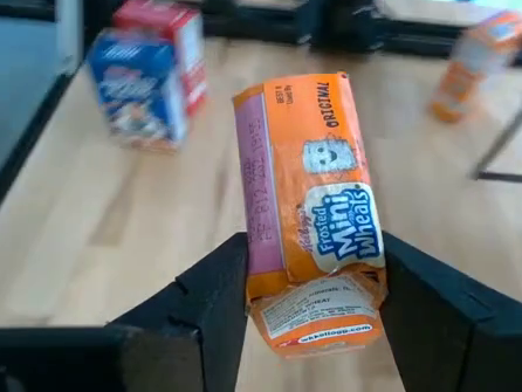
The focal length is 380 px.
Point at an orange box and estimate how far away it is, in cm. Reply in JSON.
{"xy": [490, 42], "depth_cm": 41.2}
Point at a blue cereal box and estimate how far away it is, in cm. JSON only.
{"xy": [132, 59], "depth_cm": 34.6}
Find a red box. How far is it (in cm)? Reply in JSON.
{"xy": [166, 19], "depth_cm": 38.9}
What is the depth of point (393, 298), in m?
0.087
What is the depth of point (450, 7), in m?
0.683
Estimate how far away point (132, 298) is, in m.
0.344
